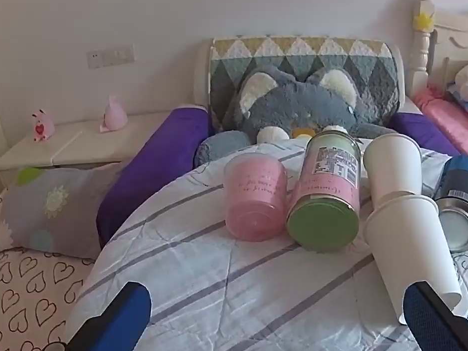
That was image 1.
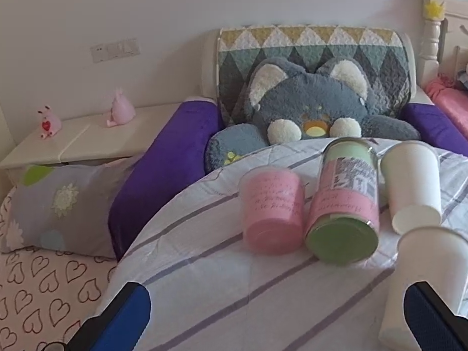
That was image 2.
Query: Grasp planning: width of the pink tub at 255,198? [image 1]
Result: Approximately 5.8 cm
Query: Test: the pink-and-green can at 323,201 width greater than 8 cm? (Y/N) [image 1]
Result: N
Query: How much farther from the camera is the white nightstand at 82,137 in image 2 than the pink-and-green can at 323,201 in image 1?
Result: 84.8 cm
